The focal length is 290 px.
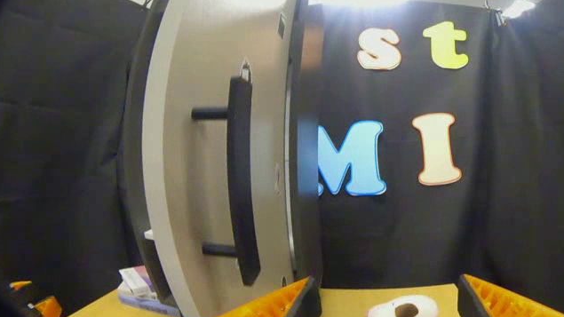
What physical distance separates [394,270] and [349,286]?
0.180 m

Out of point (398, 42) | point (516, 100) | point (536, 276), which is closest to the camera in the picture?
point (536, 276)

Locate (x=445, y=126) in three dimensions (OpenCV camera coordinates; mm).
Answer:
(554, -128, 855)

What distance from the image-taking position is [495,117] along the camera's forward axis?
767 mm

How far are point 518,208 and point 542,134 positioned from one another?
0.273 m

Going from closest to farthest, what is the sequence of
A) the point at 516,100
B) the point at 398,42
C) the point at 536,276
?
the point at 536,276, the point at 516,100, the point at 398,42

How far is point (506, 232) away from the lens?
2.138 feet

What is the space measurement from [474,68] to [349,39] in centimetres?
50.9

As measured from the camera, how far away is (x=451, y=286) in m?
0.641

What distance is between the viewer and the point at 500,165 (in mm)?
721

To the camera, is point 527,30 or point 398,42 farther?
point 398,42

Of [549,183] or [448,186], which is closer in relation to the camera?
[549,183]

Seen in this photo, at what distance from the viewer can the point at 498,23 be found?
81.3cm

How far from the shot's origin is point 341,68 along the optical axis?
99.3 cm

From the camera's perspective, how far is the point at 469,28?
0.864m

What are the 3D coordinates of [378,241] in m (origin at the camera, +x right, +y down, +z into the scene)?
(0.313, 0.324, 0.894)

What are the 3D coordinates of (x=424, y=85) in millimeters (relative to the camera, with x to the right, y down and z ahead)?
(498, -304, 897)

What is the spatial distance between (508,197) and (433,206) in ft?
0.847

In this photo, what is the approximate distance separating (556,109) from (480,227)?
1.729 feet

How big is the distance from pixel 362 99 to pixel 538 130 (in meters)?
0.608

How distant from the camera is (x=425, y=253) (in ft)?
2.740

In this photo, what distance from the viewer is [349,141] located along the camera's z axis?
950mm
